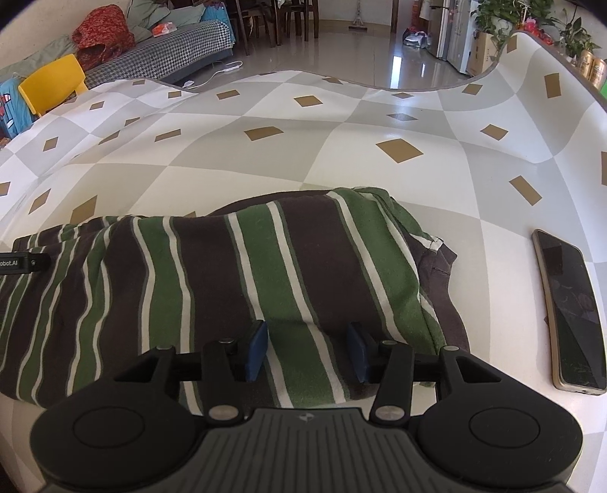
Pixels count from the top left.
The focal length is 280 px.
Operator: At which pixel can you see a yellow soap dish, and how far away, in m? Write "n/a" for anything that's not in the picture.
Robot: n/a
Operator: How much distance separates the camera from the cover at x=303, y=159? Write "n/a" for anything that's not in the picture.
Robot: Around 0.292 meters
